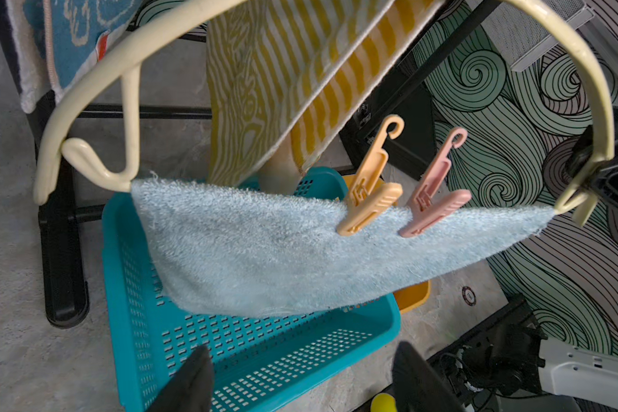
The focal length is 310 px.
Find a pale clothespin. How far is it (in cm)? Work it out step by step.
Pixel: (368, 202)
Edge pixels: (358, 169), (401, 191)
Apparent size = √((401 - 358)² + (191 - 169)²) = 48 px
Real size ≈ 2.9 cm
Distance from the camera = focal length × real size / apparent size = 310 × 2.9 / 48 = 18.7 cm
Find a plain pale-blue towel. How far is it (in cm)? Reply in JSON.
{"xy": [249, 254], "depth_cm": 21.6}
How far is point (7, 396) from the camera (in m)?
0.313
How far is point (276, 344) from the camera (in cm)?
44.9
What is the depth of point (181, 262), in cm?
21.0
